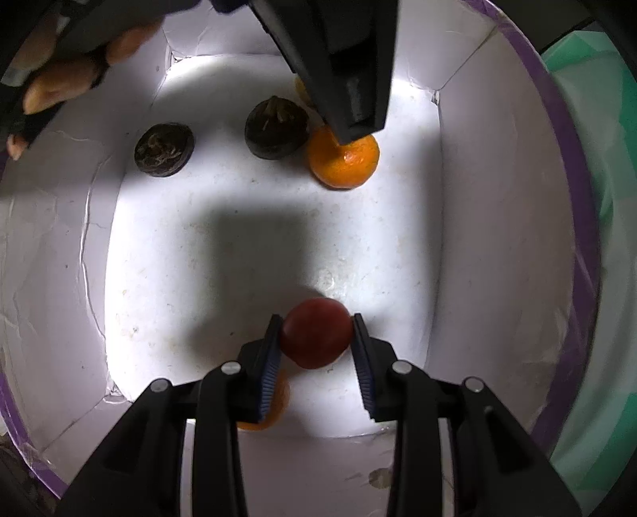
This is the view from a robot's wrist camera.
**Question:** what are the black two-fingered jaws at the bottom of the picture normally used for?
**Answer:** gripping and picking things up

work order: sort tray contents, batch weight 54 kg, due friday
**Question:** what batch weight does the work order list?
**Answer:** 54 kg

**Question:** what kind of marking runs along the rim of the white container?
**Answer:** a purple band

**Question:** Depth estimate for the point at (x=269, y=270), please. Answer in cm.
**Answer:** 13.2 cm

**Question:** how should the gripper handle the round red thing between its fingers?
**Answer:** squeeze it gently so it doesn't get crushed or bruised.

